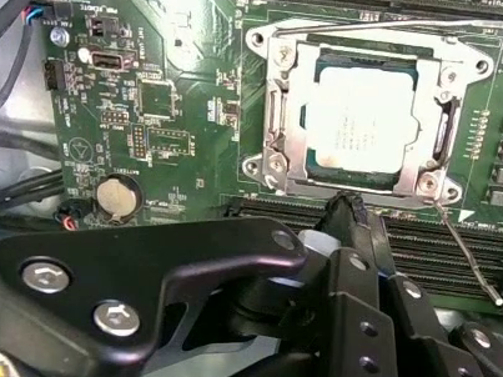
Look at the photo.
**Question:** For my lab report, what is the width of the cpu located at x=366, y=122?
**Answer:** 1.9 inches

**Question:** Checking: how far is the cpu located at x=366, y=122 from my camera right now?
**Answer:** 8.4 inches

